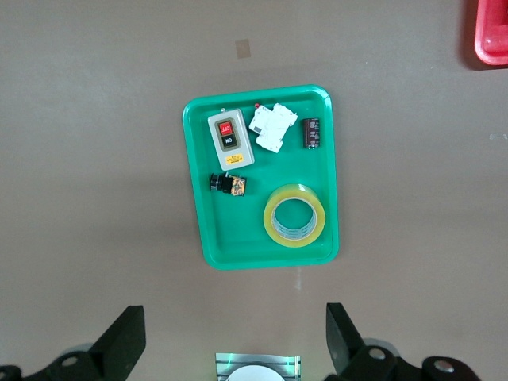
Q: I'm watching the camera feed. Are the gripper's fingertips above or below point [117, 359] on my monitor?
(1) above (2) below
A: 1
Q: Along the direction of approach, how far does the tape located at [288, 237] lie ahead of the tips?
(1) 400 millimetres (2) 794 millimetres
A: 1
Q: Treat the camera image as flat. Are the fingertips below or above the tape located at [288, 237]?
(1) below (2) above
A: 1
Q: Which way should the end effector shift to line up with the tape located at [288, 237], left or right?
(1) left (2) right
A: 2
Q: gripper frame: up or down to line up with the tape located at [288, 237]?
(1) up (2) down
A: 2
